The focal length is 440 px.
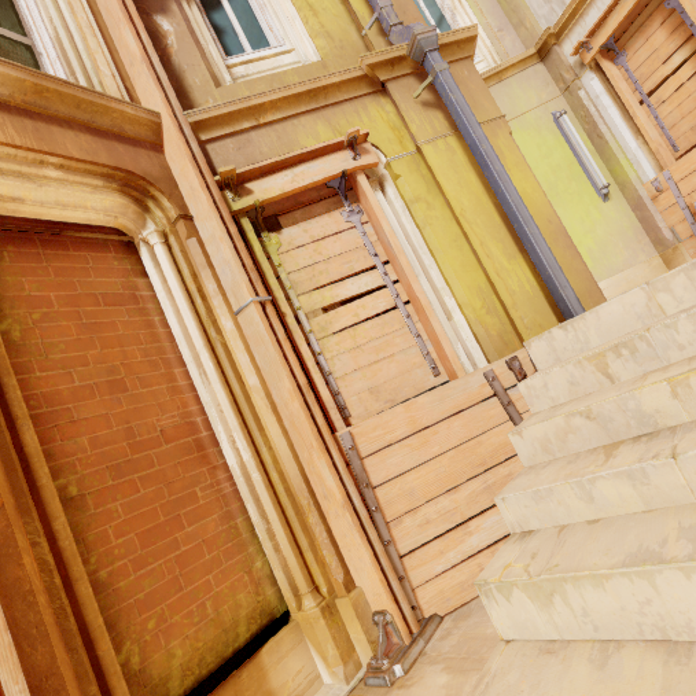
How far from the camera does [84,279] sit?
10.6ft

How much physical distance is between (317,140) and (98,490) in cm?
351

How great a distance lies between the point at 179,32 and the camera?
15.0ft

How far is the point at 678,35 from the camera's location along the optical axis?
22.1 feet

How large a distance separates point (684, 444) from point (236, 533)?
274 centimetres

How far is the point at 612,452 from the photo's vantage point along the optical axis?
7.05ft

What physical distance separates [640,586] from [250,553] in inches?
98.7

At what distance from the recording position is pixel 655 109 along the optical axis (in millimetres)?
7261

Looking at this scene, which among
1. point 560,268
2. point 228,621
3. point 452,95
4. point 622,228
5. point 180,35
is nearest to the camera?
point 228,621

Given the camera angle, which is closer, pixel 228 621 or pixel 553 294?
pixel 228 621

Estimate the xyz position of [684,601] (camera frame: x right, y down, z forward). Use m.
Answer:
(1.06, 0.81, 1.39)

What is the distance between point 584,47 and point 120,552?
9.36m

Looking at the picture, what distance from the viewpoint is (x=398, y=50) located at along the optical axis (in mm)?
4412

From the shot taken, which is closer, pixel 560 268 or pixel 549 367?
pixel 549 367

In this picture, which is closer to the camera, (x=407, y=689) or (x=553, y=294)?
(x=407, y=689)

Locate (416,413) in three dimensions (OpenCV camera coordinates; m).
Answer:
(0.56, 0.56, 3.64)

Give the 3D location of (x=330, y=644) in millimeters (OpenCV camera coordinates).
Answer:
(-128, 2061, 2895)

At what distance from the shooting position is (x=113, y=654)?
203 cm

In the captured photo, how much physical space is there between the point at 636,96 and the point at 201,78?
6780mm

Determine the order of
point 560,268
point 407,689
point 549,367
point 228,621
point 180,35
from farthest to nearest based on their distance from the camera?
point 180,35 → point 560,268 → point 549,367 → point 228,621 → point 407,689

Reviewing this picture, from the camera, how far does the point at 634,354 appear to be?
8.58 feet

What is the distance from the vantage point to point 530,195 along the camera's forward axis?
14.4 feet

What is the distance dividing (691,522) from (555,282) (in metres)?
2.55
